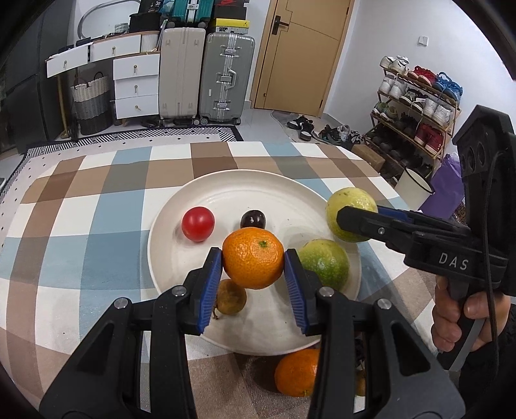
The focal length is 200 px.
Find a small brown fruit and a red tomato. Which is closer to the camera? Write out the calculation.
Small brown fruit: pixel (232, 297), depth ~ 12.9 cm
Red tomato: pixel (197, 223), depth ~ 16.6 cm
Comparison: 12.9 < 16.6
Closer: small brown fruit
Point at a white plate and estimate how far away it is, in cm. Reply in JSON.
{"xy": [264, 327], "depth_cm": 13.4}
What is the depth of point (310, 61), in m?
1.781
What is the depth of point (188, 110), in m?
1.367
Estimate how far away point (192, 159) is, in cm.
28.6
